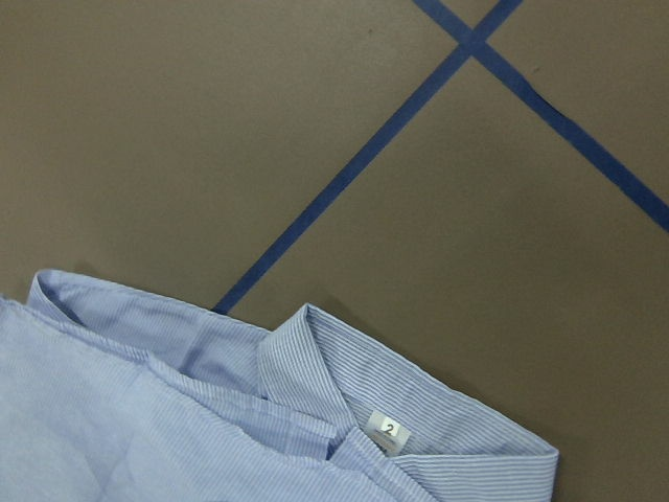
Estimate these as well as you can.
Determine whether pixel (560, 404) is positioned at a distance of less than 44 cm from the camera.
Yes.
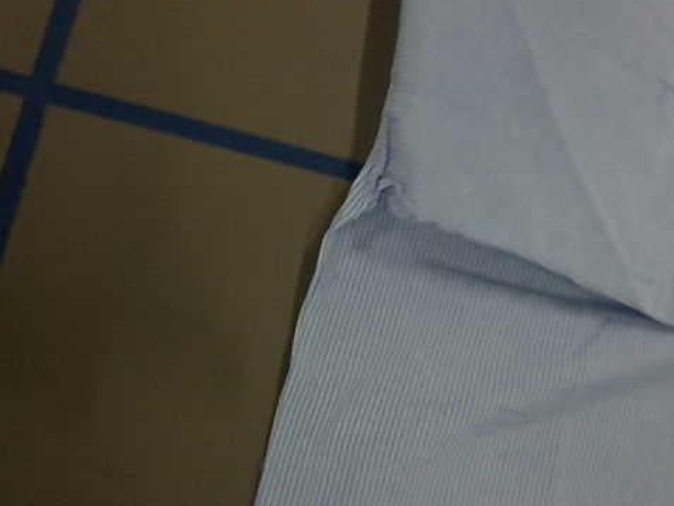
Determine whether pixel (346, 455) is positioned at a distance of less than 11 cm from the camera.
No.
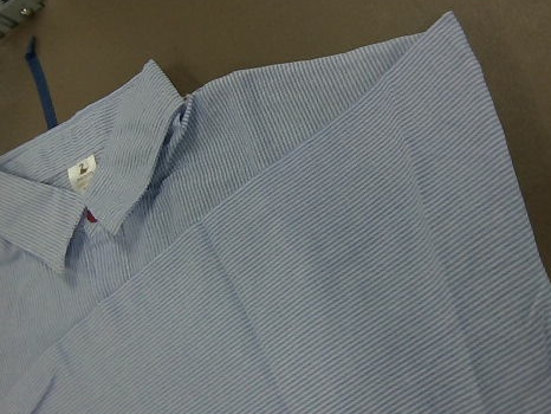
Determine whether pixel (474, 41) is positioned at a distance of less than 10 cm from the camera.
No.
